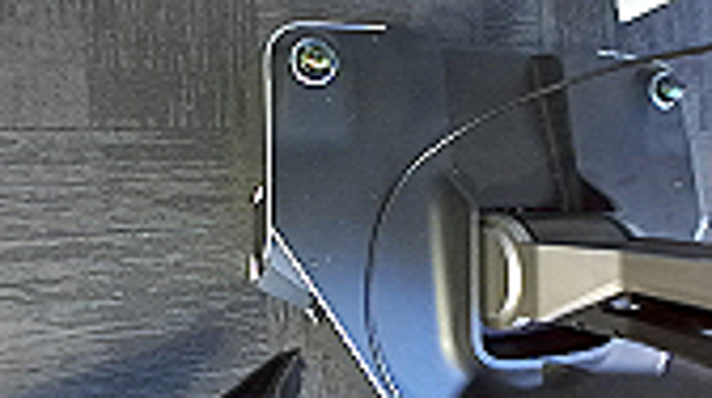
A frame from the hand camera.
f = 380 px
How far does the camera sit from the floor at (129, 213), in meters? 0.62 meters
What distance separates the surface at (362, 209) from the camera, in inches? 17 inches
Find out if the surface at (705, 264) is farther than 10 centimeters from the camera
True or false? true
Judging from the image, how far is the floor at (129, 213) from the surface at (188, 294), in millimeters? 164 millimeters
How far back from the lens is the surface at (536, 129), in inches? 22 inches
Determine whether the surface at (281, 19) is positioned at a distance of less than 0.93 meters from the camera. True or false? true
